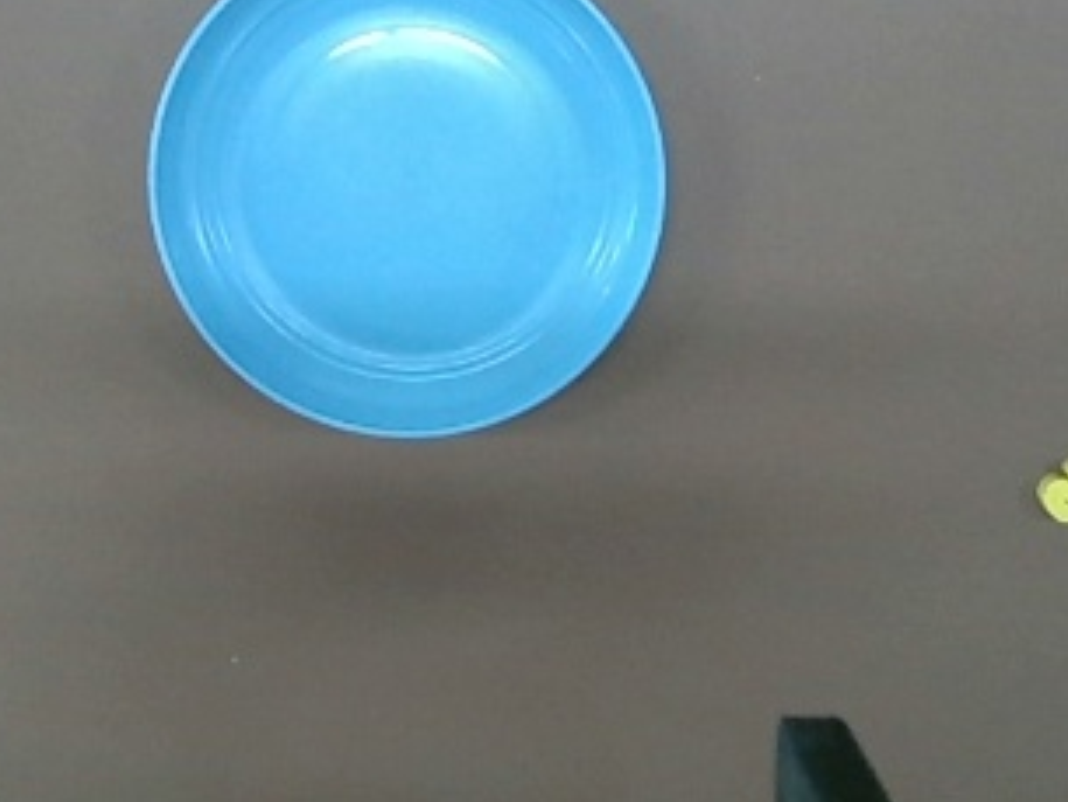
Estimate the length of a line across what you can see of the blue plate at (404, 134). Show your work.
Actual span: about 19.7 cm
Edge pixels: (152, 180), (663, 180)
Apparent span = 663 - 152 = 511 px
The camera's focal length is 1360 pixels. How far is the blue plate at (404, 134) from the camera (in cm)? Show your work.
Depth = focal length * actual span / apparent span = 1360 * 19.7 / 511 = 52.4 cm
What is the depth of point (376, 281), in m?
0.543
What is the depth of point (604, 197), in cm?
53.1
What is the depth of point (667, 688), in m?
0.572
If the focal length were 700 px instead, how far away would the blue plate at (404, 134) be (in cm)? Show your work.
Depth = focal length * actual span / apparent span = 700 * 19.7 / 511 = 27.0 cm
